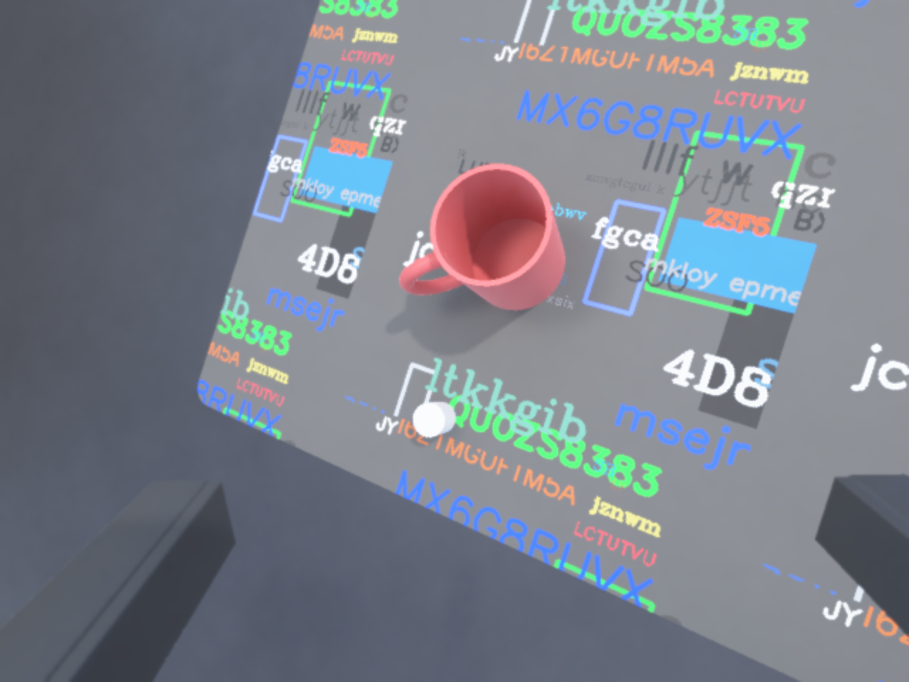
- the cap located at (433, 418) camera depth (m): 0.315
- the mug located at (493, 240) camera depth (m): 0.335
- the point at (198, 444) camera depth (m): 0.406
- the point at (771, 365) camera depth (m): 0.278
